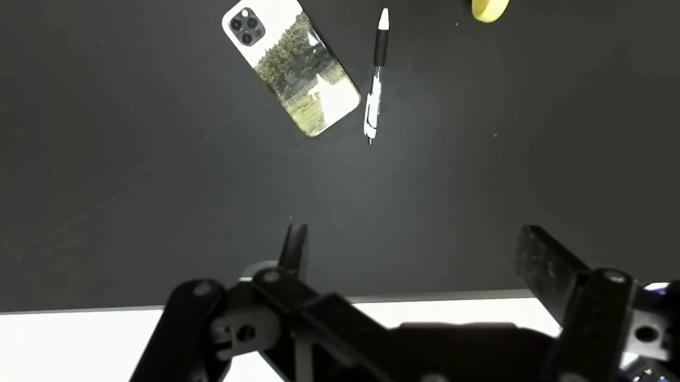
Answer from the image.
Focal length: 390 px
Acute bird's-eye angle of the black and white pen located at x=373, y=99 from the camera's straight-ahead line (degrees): 6 degrees
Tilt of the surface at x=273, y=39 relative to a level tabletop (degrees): 2 degrees
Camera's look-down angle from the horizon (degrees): 65 degrees
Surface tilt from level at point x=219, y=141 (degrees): 0 degrees
